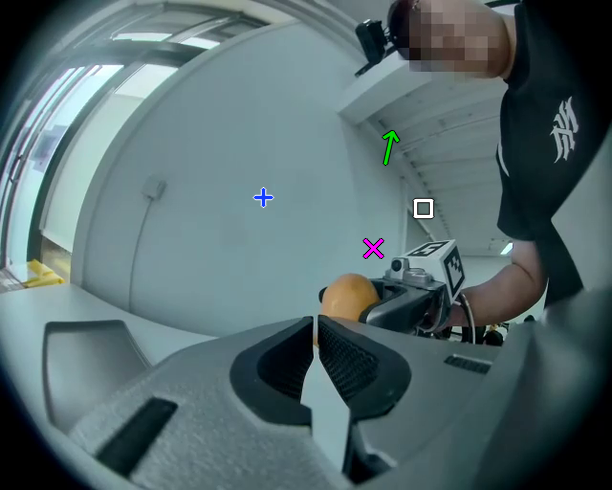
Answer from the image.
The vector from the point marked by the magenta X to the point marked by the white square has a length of 177 centimeters.
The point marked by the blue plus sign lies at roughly 70 centimeters from the camera.
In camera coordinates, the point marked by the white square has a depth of 208 centimeters.
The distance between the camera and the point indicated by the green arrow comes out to 126 centimeters.
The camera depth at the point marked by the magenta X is 124 centimeters.
